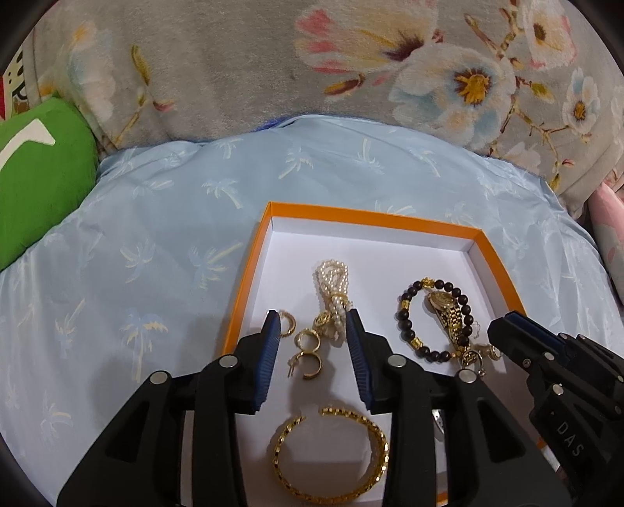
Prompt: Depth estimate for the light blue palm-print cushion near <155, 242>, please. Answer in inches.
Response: 7.2in

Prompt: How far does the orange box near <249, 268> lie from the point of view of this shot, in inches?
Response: 5.9in

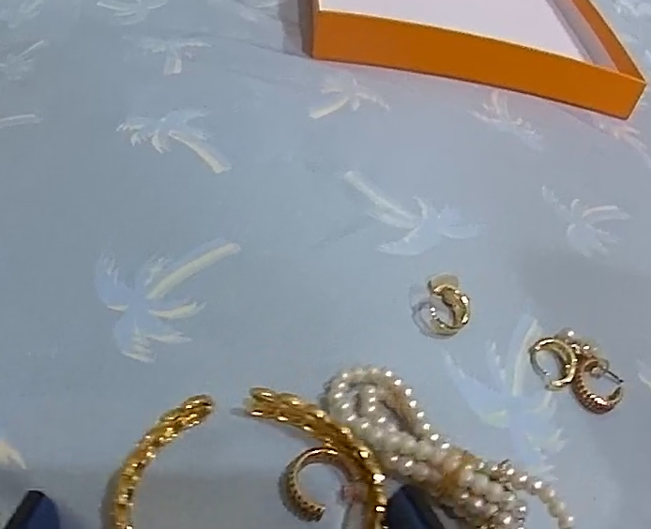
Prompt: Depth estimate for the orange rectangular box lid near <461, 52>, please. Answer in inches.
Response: 12.0in

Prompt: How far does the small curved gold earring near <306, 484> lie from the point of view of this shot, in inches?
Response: 5.0in

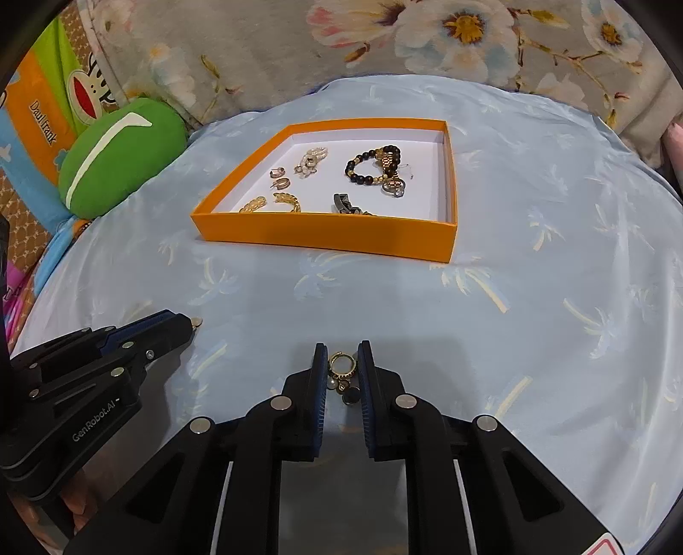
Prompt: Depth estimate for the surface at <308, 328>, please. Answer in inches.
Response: 5.7in

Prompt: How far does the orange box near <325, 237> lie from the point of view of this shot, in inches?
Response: 6.8in

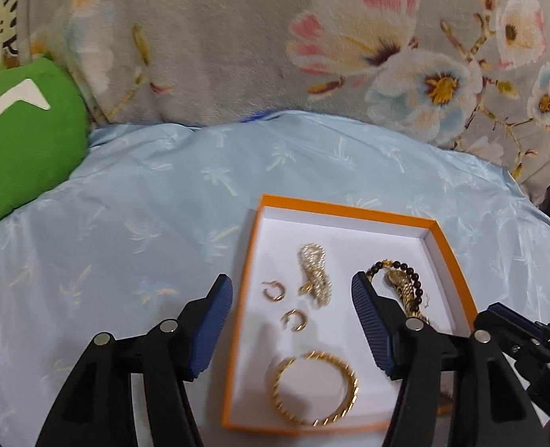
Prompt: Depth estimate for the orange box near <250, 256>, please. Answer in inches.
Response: 7.7in

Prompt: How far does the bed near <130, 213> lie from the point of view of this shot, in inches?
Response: 9.4in

